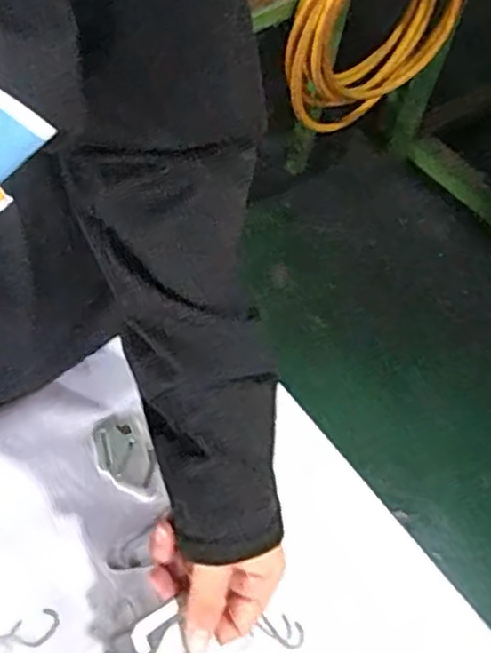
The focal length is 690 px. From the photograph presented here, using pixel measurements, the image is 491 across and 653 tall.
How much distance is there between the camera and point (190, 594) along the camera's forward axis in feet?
1.263

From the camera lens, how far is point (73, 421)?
1.643 feet

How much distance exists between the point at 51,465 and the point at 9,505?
37mm

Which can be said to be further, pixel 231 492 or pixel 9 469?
pixel 9 469

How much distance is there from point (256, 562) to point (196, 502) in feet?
0.148

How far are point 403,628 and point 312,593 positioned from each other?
2.22 inches

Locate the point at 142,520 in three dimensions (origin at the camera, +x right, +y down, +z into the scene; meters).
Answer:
(-0.071, 0.127, 0.479)

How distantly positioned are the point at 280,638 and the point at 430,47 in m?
1.076

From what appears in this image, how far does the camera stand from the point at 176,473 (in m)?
0.388

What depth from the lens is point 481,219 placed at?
1524mm

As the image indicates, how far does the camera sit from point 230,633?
1.310ft

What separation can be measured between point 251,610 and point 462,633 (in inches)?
5.94

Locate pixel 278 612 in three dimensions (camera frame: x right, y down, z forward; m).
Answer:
(0.017, 0.172, 0.463)

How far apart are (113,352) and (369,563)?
0.734ft

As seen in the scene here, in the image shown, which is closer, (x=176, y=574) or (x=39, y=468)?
(x=176, y=574)

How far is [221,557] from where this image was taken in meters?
0.382

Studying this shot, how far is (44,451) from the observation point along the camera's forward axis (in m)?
0.489

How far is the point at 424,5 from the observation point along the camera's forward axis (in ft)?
3.791

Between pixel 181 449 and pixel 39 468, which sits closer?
pixel 181 449

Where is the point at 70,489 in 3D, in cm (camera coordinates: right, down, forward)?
(-12.2, 11.0, 48.1)

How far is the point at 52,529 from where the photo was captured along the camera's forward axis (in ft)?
1.536
